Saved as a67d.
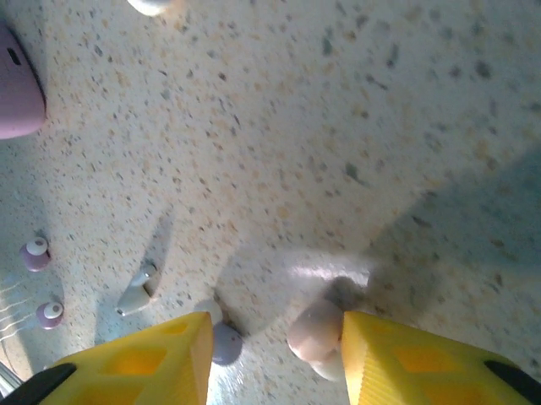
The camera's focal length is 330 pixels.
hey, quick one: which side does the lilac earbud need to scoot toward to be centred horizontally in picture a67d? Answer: right
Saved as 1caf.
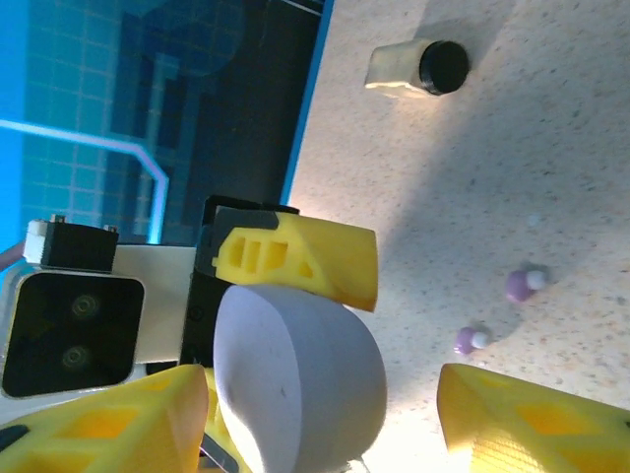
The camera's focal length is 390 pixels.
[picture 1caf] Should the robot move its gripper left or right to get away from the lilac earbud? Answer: left
